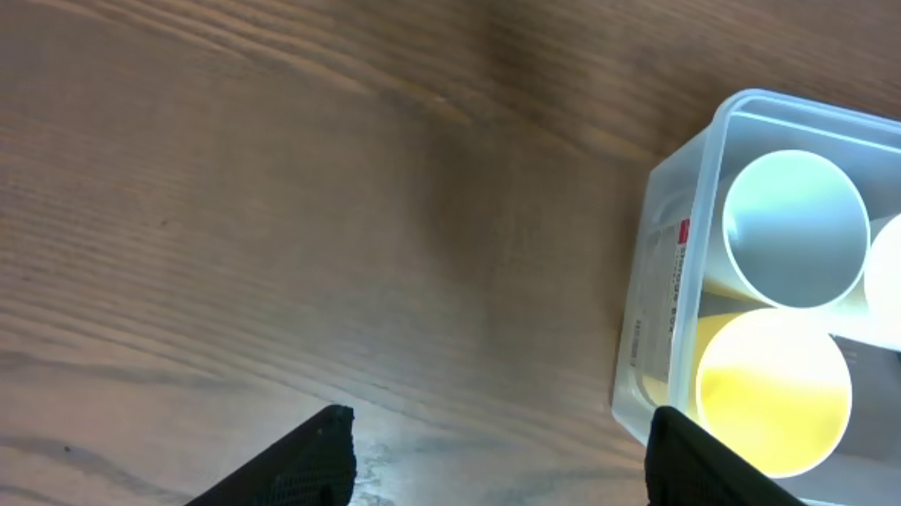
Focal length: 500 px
Q1. can u tell if the container @ <895, 483> is left or right of gripper
Answer in a sentence.
A1. Measured against the claw, the container @ <895, 483> lies right.

Q2. can u tell if the yellow cup @ <773, 389> is left or right of gripper
Answer in a sentence.
A2. Measured against the claw, the yellow cup @ <773, 389> lies right.

Q3. distance camera the yellow cup @ <773, 389>
I need it in mm. Answer in a sentence.
A3. Judging by eye, the yellow cup @ <773, 389> is 243mm from the camera.

Q4. Estimate the camera's range to the container @ <895, 483>. I need it in mm. Answer in a sentence.
A4. The depth of the container @ <895, 483> is 322mm.

Q5. How much do I need to move up or down, in my own frame, to center the gripper on the container @ <895, 483>, in mm? Answer in a sentence.
A5. To bring the jaws onto the container @ <895, 483> vertically in the wrist view, the gripper should travel 203mm down.

